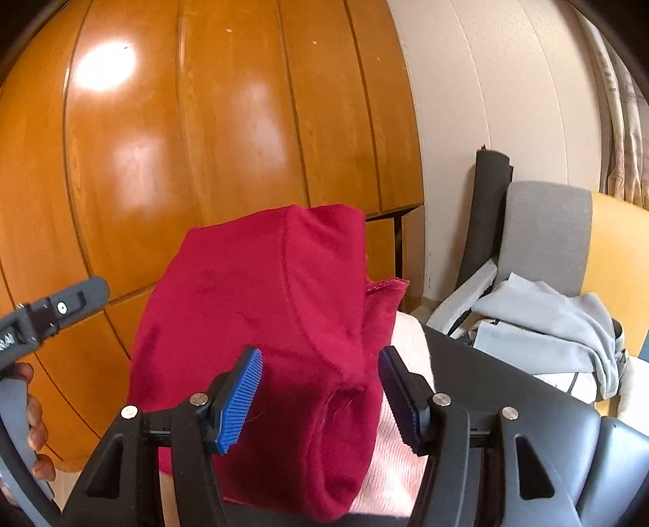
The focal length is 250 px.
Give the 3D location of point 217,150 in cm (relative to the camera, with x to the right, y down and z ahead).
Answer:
(-30.2, -38.9, 61.8)

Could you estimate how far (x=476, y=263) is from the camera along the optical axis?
34.05 inches

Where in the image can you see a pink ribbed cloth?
[400,457]

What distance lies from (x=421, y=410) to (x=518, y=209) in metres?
0.980

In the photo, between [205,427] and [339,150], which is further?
[339,150]

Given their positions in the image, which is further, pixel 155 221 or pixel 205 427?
pixel 155 221

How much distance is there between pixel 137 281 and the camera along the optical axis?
602mm

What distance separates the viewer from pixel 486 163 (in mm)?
720

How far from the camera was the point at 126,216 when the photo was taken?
53.1 cm

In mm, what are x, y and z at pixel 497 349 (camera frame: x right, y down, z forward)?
(472, 180, 520)

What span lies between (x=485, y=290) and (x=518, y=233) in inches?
10.59

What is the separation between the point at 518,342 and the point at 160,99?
1.205 meters

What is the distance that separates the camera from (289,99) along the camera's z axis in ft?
2.150

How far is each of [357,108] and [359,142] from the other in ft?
0.489

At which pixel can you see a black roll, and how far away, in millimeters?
[487,210], 770 millimeters

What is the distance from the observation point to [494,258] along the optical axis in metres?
0.808

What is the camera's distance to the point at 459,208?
965mm

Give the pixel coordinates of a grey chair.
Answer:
(547, 235)

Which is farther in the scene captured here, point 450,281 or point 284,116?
point 450,281

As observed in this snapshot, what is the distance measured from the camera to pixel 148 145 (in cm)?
49.9
